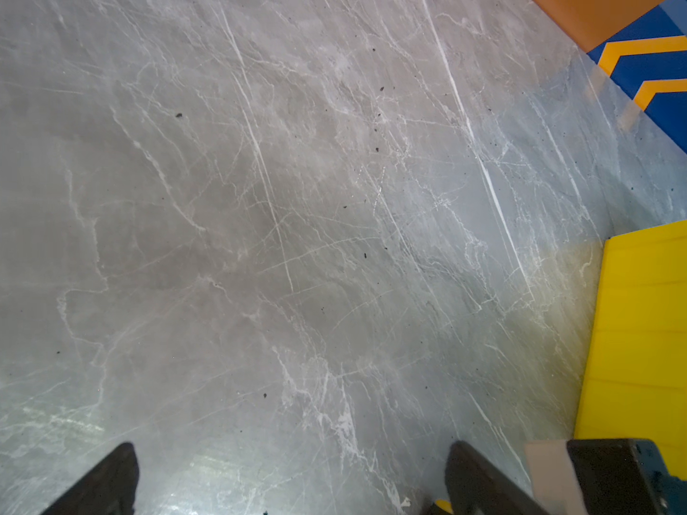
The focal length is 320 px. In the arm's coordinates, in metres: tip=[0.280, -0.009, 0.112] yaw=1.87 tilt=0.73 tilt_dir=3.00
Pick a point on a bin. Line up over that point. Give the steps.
Bin: pixel (659, 345)
Spot straight below the gripper: (230, 403)
Offset right in the image ≈ 0.343 m
Offset up in the image ≈ 0.029 m
Image right, in the arm's axes = (cos(yaw), sin(yaw)) = (cos(1.87), sin(1.87)) = (-0.295, 0.956)
Image up, in the arm's axes = (-sin(yaw), cos(yaw)) = (-0.956, -0.295)
Move = offset right × image right + offset up × image up = 0.343 × (-0.295, 0.956) + 0.029 × (-0.956, -0.295) = (-0.129, 0.319) m
Goal = tip + move = (0.280, -0.009) + (-0.129, 0.319) = (0.151, 0.310) m
Distance to move = √((-0.129)² + 0.319²) = 0.344 m
Lined up before moving (within 0.02 m)? 0.344 ≥ 0.02, so no
